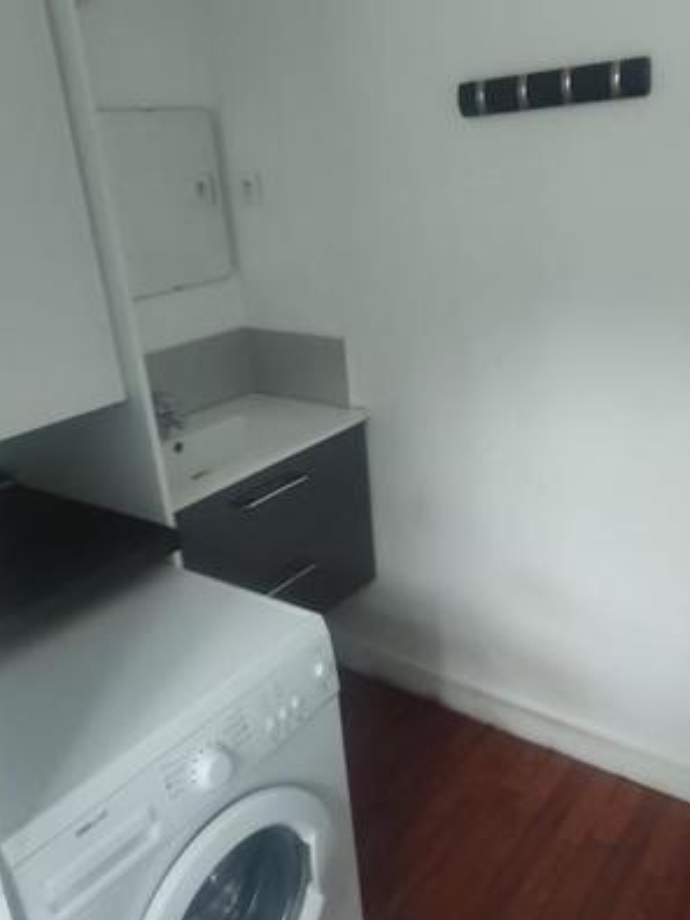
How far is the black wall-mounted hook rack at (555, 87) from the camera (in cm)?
169.6
